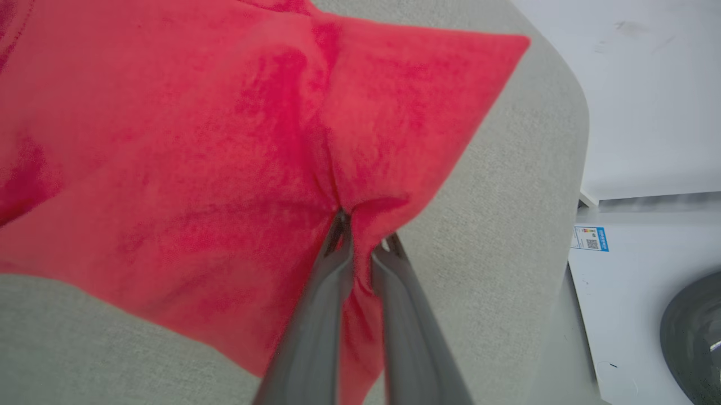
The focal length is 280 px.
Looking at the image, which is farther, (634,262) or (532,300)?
(634,262)

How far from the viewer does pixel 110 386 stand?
139 millimetres

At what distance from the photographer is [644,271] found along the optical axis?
0.729 meters

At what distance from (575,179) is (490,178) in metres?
0.154

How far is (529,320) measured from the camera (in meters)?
0.258

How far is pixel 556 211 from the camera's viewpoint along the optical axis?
11.27 inches

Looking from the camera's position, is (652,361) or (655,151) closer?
(655,151)

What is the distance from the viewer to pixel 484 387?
0.764 ft

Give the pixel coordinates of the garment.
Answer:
(225, 141)

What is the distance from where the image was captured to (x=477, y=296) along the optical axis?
23.0 centimetres

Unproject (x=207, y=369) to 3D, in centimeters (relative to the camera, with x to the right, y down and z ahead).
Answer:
(-8.9, 10.0, 15.6)

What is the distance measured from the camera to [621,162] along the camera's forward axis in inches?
24.78

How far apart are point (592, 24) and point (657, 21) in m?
0.083

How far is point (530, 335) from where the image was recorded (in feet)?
0.849

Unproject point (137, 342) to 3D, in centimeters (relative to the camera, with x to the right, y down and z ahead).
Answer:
(-12.0, 7.9, 14.3)

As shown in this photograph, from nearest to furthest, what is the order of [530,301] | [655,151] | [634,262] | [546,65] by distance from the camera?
[530,301] < [546,65] < [655,151] < [634,262]

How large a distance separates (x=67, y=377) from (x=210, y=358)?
0.233ft
